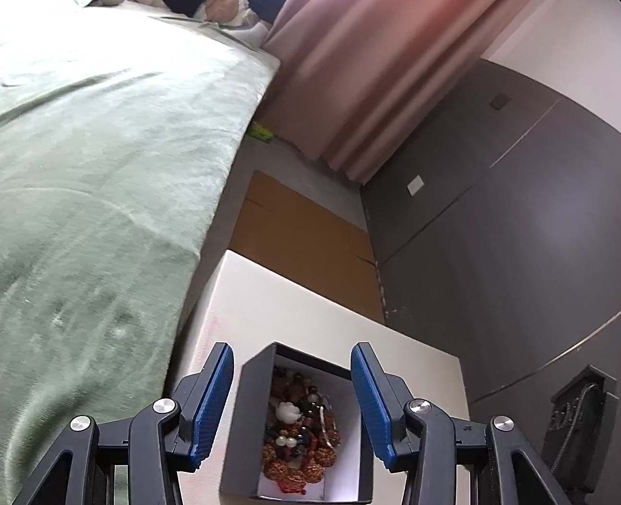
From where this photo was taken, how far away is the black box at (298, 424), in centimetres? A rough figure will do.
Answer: It's roughly 20 cm from the lens.
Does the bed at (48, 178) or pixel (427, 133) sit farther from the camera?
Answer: Pixel (427, 133), I'd say.
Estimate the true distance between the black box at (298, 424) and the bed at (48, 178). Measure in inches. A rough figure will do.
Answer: It comes to 13 in.
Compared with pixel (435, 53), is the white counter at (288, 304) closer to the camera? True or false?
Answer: True.
